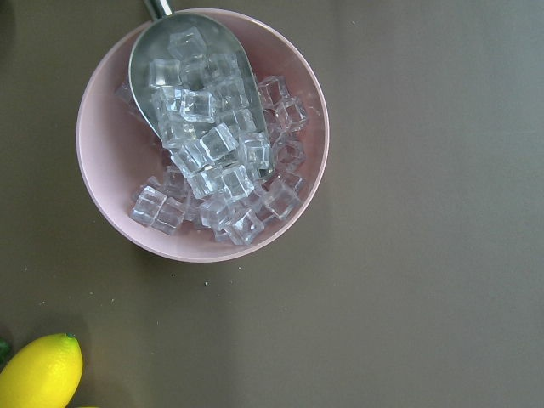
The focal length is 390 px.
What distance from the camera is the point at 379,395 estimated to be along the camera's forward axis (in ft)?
1.281

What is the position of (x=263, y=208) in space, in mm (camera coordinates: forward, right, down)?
(328, -7, 5)

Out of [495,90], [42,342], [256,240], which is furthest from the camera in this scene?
[495,90]

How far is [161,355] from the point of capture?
399mm

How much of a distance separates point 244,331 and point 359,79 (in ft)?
0.925

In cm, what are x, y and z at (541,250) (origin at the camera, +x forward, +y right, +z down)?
(38.8, 26.7, 4.7)

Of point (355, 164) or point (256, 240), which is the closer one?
point (256, 240)

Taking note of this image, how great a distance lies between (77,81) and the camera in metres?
0.411

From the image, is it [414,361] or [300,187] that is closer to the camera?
[300,187]

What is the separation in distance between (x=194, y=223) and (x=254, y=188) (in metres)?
0.072

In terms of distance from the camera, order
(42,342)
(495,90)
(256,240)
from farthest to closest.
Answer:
1. (495,90)
2. (42,342)
3. (256,240)

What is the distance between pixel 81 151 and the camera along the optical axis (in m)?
0.310

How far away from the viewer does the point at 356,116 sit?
0.398 meters

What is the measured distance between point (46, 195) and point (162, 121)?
0.594ft

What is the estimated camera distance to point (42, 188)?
0.409 metres

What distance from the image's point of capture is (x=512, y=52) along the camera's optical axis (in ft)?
1.294

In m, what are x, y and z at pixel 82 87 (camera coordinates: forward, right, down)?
(0.411, -0.200, -0.121)

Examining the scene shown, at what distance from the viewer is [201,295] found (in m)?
0.399

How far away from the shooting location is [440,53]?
1.303 feet

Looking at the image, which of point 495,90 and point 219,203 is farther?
point 495,90

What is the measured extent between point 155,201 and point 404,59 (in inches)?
11.11

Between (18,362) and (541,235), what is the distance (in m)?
0.513

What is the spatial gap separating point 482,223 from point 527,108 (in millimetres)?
124
